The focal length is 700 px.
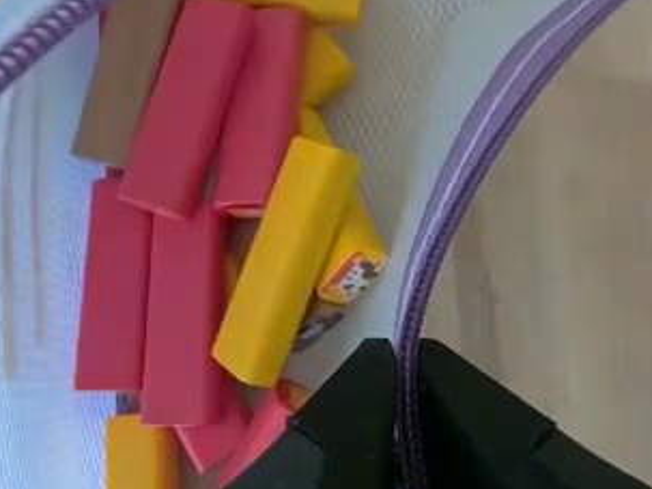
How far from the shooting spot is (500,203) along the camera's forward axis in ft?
0.893

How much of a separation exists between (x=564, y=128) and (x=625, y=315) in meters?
0.076

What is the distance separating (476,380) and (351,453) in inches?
1.05

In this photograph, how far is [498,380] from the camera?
0.864 ft

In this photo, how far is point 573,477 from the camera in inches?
2.50

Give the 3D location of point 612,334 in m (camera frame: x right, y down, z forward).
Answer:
(0.109, 0.034, 0.263)

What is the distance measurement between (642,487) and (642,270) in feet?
0.740

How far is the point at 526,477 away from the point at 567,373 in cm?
21.3

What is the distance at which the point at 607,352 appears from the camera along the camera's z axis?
0.862 ft

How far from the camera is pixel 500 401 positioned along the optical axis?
3.19 inches

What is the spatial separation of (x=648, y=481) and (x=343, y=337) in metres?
0.132

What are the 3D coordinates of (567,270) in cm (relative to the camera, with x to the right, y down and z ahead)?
(9.3, 1.0, 26.8)

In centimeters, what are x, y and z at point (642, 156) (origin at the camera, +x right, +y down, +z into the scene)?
(12.4, -3.5, 27.2)

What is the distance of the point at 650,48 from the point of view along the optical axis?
0.912ft

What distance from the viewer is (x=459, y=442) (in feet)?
0.241

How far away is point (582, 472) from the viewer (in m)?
0.064

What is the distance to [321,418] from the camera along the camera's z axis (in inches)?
2.98
